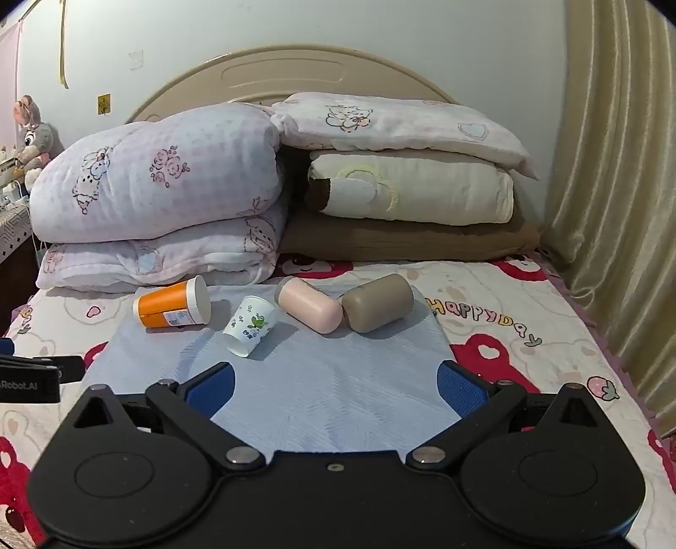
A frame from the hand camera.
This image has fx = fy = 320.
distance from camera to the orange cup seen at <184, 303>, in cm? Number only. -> 47.7
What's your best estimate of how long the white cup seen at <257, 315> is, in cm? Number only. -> 9.7
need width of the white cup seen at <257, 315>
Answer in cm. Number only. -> 5.7
